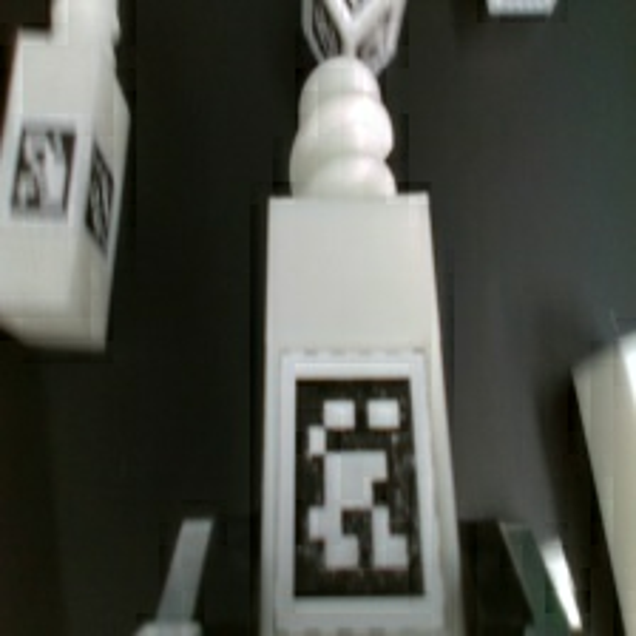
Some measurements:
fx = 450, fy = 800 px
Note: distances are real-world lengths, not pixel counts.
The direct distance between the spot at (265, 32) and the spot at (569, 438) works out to 16.0 cm.
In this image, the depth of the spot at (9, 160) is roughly 15.7 cm.
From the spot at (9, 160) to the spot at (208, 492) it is 9.6 cm.
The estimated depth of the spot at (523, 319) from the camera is 18.6 cm.
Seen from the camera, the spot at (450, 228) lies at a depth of 19.0 cm.
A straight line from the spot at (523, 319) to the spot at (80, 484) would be 17.8 cm long.
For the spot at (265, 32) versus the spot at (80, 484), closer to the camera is the spot at (80, 484).
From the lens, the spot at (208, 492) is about 17.1 cm away.
